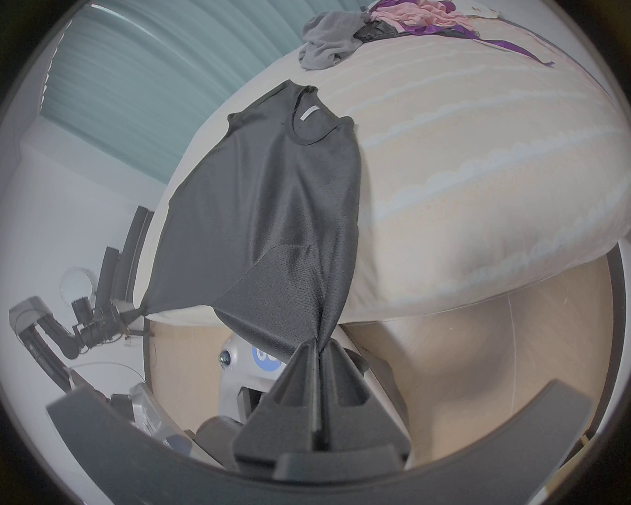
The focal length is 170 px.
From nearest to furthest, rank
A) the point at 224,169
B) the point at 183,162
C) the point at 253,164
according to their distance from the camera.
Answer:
the point at 253,164 < the point at 224,169 < the point at 183,162

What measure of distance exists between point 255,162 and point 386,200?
19.5 centimetres

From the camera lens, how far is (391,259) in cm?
11.4

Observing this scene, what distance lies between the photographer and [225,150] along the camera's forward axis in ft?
0.961

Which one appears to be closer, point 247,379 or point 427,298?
point 427,298

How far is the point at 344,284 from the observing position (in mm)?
102

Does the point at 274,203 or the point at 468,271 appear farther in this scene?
the point at 274,203

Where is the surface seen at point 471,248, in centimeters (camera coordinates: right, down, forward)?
(10.6, -0.3, 9.1)

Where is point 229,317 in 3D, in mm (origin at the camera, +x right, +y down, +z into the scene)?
(-81, 62, 145)

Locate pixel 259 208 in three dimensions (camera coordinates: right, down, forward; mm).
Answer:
(-61, -48, 177)

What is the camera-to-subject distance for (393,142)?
133mm

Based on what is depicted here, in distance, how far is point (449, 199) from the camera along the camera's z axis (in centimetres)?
9.8

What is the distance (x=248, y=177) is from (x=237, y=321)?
0.613 ft

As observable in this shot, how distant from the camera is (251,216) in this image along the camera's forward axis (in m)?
0.184

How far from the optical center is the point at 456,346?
337 millimetres

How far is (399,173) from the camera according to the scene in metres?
0.122

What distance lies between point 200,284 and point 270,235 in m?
0.137

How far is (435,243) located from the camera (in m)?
0.101

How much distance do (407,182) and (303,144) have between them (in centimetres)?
13.0

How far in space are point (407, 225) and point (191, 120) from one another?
2.175 meters

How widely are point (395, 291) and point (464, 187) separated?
0.092 metres

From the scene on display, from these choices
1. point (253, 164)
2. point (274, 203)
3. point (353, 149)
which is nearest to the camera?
point (353, 149)
